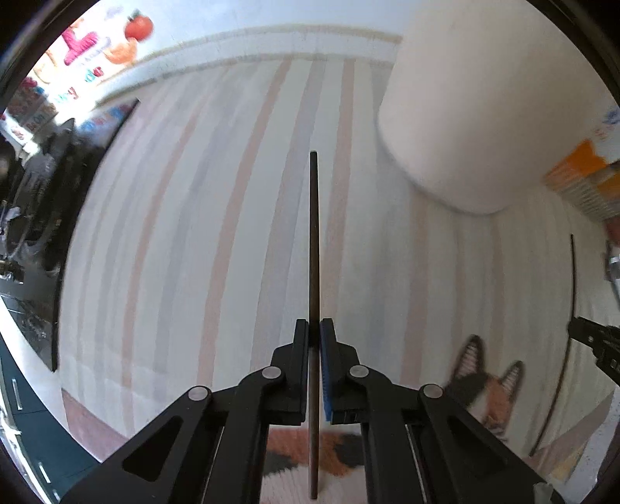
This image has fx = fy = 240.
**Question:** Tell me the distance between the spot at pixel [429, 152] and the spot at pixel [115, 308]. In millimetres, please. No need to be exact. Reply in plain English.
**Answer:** distance from the spot at pixel [429, 152] to the spot at pixel [115, 308] is roughly 289 mm

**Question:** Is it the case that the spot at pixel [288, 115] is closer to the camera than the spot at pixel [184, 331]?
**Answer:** No.

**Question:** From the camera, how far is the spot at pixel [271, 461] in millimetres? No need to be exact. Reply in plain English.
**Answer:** From the lens, the spot at pixel [271, 461] is about 129 mm away.

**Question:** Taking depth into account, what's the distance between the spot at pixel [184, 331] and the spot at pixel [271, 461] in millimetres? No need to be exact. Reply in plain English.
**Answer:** The spot at pixel [271, 461] lies at a distance from the spot at pixel [184, 331] of about 120 mm.

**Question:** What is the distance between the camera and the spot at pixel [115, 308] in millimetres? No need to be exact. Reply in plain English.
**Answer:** In this image, the depth of the spot at pixel [115, 308] is roughly 158 mm.

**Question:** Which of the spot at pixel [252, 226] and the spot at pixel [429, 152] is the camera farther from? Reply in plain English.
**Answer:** Given the spot at pixel [252, 226] and the spot at pixel [429, 152], the farther one from the lens is the spot at pixel [252, 226].

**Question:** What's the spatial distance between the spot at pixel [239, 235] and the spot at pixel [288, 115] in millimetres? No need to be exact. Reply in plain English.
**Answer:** The spot at pixel [239, 235] and the spot at pixel [288, 115] are 130 mm apart.

